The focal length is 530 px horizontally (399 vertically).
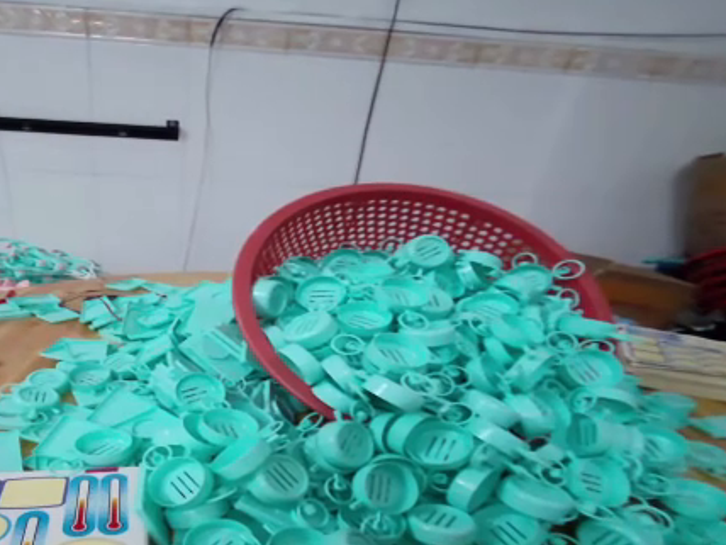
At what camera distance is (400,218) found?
27.36 inches

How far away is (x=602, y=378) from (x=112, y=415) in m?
0.449

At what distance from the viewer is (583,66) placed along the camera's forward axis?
180.5 cm

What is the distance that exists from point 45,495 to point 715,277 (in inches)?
76.58

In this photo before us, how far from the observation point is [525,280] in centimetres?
64.9

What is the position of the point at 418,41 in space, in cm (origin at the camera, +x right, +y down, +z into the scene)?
(10.3, -73.9, 164.0)

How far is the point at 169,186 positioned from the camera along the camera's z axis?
5.014 ft

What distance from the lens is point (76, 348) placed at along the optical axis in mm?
612

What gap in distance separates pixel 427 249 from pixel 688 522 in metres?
0.396

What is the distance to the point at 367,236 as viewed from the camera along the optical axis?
0.694 meters

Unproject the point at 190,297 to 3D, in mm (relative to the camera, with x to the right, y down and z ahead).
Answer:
(-223, 37, 682)

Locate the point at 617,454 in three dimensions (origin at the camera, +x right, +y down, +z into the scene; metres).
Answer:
(0.203, 0.198, 0.469)

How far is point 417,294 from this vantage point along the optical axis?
54.1 cm

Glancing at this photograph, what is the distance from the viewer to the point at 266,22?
58.52 inches

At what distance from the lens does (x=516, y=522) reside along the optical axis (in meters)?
0.388
